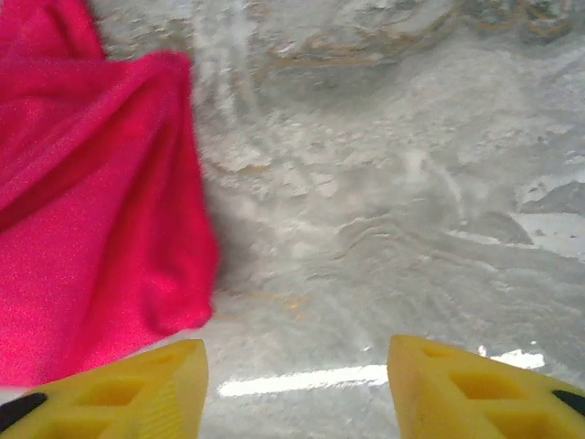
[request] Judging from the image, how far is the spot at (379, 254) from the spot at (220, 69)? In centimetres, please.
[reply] About 13.7 centimetres.
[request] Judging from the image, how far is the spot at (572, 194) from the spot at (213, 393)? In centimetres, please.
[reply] About 22.1 centimetres.
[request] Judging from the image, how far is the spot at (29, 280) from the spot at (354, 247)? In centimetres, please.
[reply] About 15.6 centimetres.
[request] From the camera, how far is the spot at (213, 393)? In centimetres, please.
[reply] It's about 22.1 centimetres away.
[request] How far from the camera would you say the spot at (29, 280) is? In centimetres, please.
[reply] The depth is 16.3 centimetres.
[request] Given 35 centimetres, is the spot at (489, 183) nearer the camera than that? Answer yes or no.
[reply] Yes
